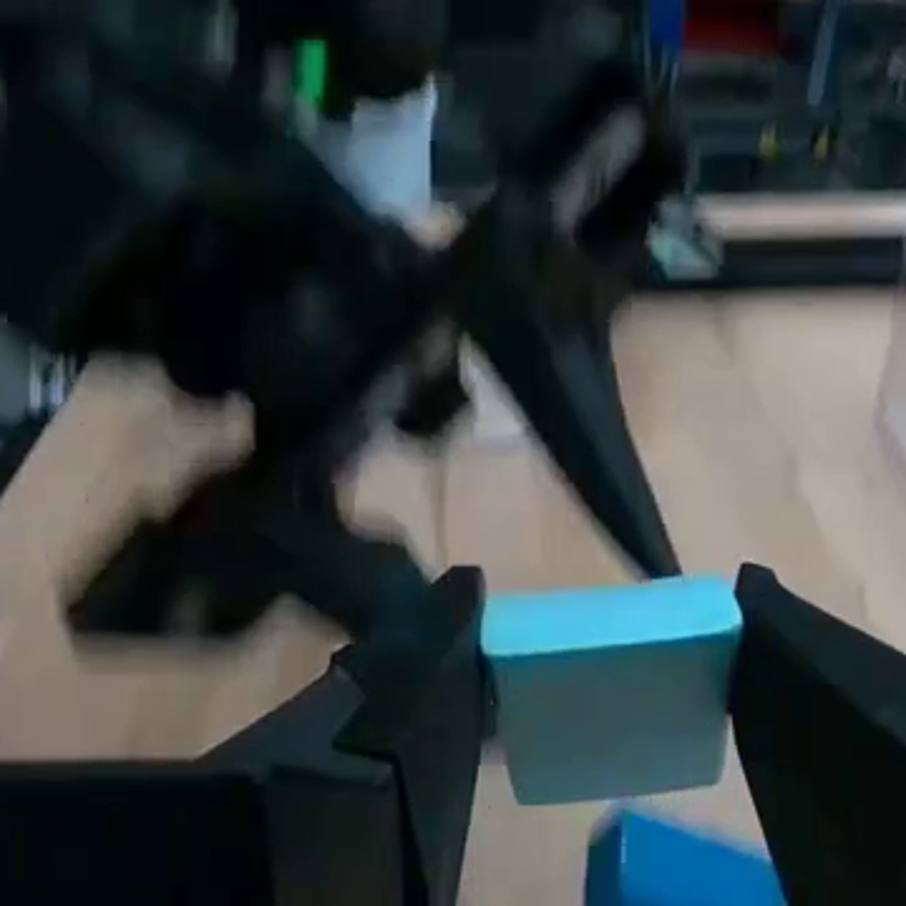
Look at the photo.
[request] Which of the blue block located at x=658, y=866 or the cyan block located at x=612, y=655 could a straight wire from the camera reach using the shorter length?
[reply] the cyan block
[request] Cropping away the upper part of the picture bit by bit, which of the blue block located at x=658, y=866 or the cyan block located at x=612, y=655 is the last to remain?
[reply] the blue block
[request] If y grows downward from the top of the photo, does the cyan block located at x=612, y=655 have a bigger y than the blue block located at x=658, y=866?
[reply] no
